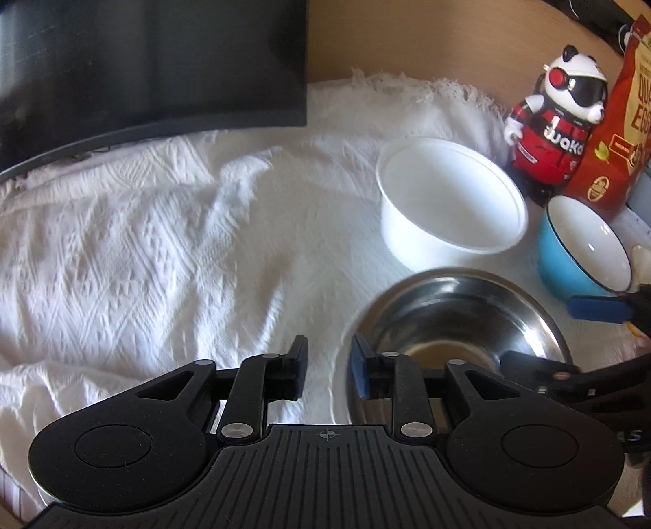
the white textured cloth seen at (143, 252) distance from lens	23.2 cm.
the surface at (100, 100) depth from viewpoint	22.4 cm.
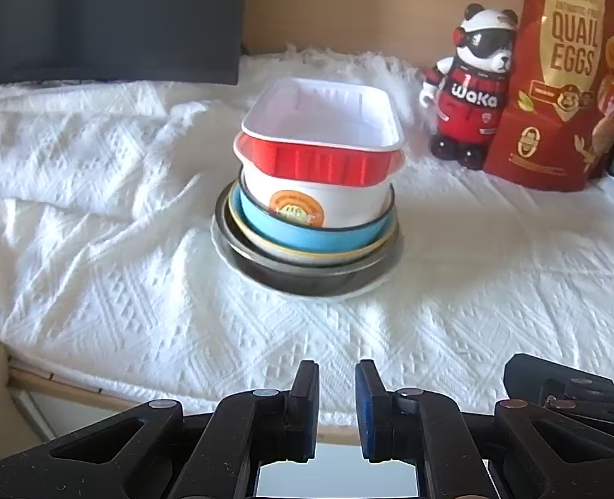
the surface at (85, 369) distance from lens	33.6 cm.
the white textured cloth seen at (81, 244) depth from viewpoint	43.3 cm.
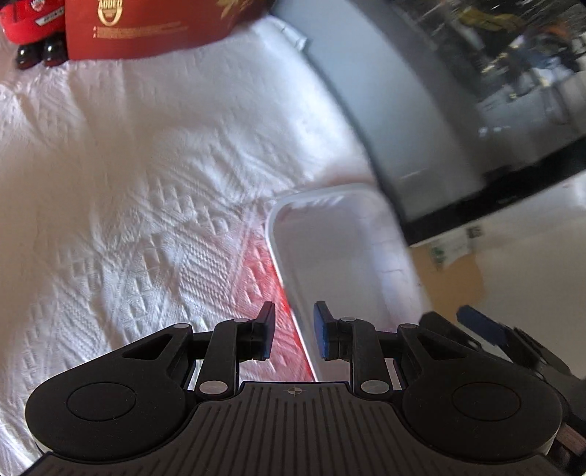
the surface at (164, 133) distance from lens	19.0 cm.
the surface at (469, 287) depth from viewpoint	30.6 cm.
